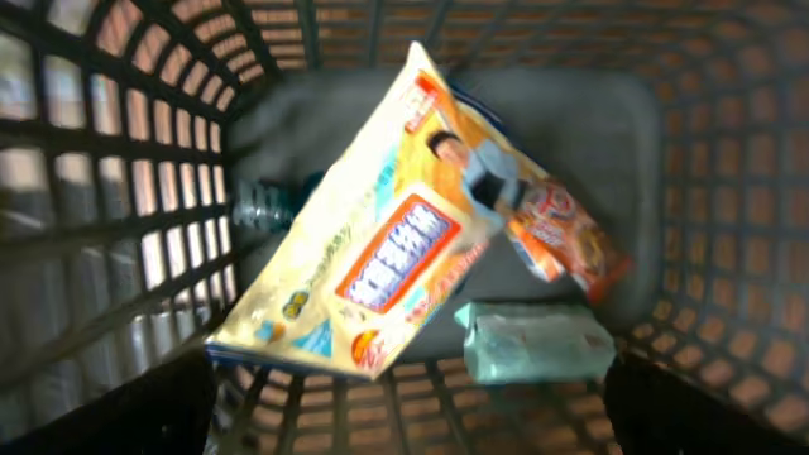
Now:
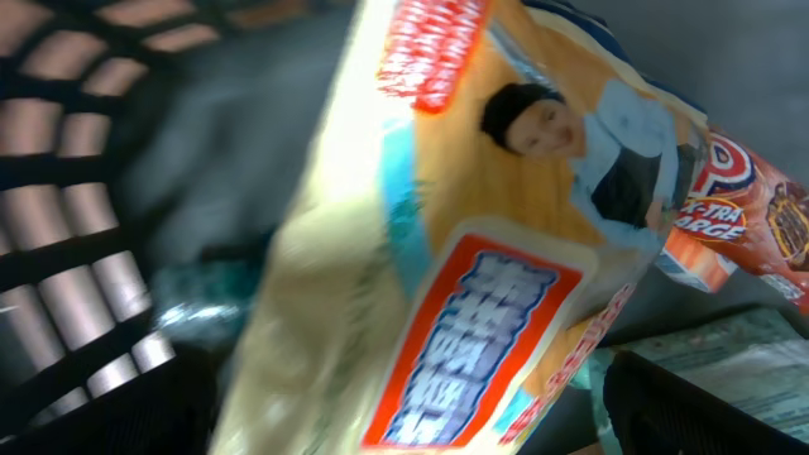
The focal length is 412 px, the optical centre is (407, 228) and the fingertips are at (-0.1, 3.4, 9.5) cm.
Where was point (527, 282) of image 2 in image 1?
[435, 225]
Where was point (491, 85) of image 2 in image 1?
[434, 128]
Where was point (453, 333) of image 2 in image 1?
[393, 243]
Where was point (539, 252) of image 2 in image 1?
[443, 210]
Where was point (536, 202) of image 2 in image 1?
[444, 184]
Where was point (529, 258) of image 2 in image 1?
[438, 212]
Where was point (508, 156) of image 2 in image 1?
[436, 158]
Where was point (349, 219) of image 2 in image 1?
[362, 168]
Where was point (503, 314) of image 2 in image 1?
[420, 239]
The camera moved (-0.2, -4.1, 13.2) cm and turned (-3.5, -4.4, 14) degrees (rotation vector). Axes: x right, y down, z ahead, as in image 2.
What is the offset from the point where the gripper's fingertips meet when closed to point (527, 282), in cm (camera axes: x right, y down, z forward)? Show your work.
Same point in image 1: (435, 225)
Lens distortion: small
Corrected for the turn = (435, 225) rotated by (3.5, 4.4, -14) degrees = (462, 189)
Parallax in y = 189 − 282 = -93 px
Pixels from centre = 189 − 228 = -39 px
Depth = (focal length × move down − pixels from centre × move ahead) / parallax = (412 × (-4.1) − (-39) × 13.2) / (-93) = (-1689.2 − (-514.8)) / (-93) = -1174.4 / (-93) = 12.6 cm
Right of the camera = (x − centre x) × depth / focal length = (527 − 407) × 12.6 / 412 = 3.7 cm
Down from the camera = (y − centre y) × depth / focal length = (282 − 228) × 12.6 / 412 = 1.7 cm
From the fingertips = (right, down, depth) − fingertips = (3.7, 1.7, 12.6) − (-0.1, 3.4, 9.5) = (3.8, -1.7, 3.1) cm
Between the fingers? no
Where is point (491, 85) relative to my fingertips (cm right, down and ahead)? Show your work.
Same point in image 1: (434, 128)
Lens distortion: small
Corrected for the turn = (434, 128) rotated by (3.5, 4.4, -14) degrees = (438, 93)
Parallax in x = 438 − 491 = -53 px
Pixels from centre = 438 − 407 = 31 px
Depth = (focal length × move right − pixels from centre × move ahead) / parallax = (412 × (-0.2) − 31 × 13.2) / (-53) = (-82.4 − 409.2) / (-53) = -491.6 / (-53) = 9.3 cm
Right of the camera = (x − centre x) × depth / focal length = (491 − 407) × 9.3 / 412 = 1.9 cm
Down from the camera = (y − centre y) × depth / focal length = (85 − 228) × 9.3 / 412 = -3.2 cm
From the fingertips = (right, down, depth) − fingertips = (1.9, -3.2, 9.3) − (-0.1, 3.4, 9.5) = (2.0, -6.6, -0.2) cm
Between the fingers? no
